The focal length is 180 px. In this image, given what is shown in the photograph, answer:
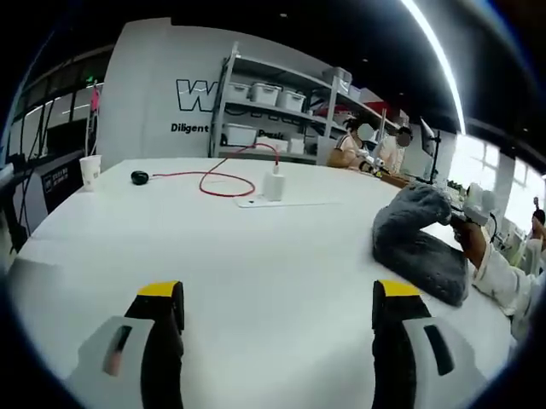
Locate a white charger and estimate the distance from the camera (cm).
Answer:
(275, 186), 38.8 cm

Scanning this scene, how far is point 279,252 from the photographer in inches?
8.88

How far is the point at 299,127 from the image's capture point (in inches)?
114.05

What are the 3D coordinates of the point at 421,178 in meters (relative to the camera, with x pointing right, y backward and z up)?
(1.610, -1.537, 0.295)

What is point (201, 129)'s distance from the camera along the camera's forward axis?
215.0 cm

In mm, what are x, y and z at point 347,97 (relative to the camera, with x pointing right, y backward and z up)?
(1121, -2354, 1708)

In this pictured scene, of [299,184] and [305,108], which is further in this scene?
[305,108]

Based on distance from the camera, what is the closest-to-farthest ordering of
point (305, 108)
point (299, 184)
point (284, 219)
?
1. point (284, 219)
2. point (299, 184)
3. point (305, 108)

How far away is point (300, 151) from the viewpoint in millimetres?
2598

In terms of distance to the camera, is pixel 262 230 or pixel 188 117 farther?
pixel 188 117

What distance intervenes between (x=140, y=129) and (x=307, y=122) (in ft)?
8.500

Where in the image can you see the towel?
(419, 244)

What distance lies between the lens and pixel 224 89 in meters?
1.570

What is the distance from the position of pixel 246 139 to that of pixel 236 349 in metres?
2.296

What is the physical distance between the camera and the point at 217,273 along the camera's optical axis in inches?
6.75

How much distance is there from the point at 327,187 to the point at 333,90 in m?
2.357

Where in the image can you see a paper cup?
(90, 169)

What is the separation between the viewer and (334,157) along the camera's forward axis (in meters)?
1.461

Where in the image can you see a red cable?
(217,180)

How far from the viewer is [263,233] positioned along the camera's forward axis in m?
0.267

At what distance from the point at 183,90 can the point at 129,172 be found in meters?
2.083

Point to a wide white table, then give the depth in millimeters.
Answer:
[256,256], 212 millimeters
